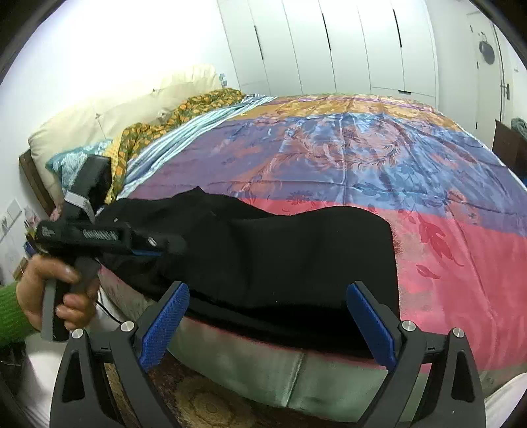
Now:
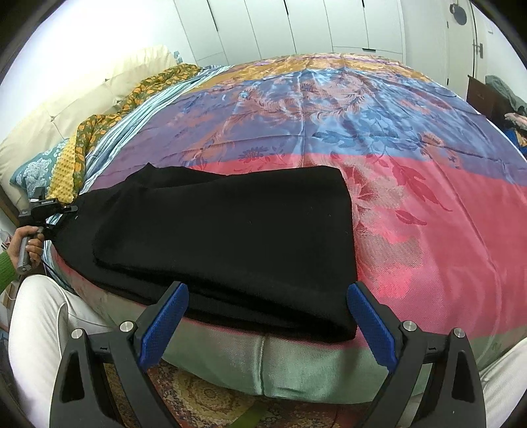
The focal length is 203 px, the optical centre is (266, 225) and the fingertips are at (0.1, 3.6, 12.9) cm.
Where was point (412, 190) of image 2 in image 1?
[432, 247]
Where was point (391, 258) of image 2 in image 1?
[408, 305]
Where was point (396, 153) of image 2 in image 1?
[423, 210]
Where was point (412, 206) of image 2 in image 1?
[430, 261]
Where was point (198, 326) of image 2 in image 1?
[240, 339]
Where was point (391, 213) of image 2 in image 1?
[412, 267]
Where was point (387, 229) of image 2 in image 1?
[408, 280]
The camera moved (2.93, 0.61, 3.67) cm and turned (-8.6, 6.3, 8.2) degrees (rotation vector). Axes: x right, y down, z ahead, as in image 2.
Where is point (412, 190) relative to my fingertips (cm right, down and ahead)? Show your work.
In image 1: (432, 247)
Lens distortion: too large to triangulate
Depth by eye ≈ 18.1 cm
Right of the camera ≈ 16.4 cm
Down from the camera ≈ -4.0 cm
Offset = (right, down, depth) - fingertips = (16.4, -4.0, 18.1) - (0.1, 3.6, 12.9) = (16.3, -7.6, 5.2) cm
Would the fingertips close on that exact spot? no
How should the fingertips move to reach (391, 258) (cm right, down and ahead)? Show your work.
In image 1: (408, 305)
Lens distortion: too large to triangulate
Depth by eye ≈ 13.5 cm
Right of the camera ≈ 9.8 cm
Down from the camera ≈ 2.6 cm
Offset = (right, down, depth) - fingertips = (9.8, 2.6, 13.5) - (0.1, 3.6, 12.9) = (9.7, -1.0, 0.6) cm
Would the fingertips close on that exact spot? no
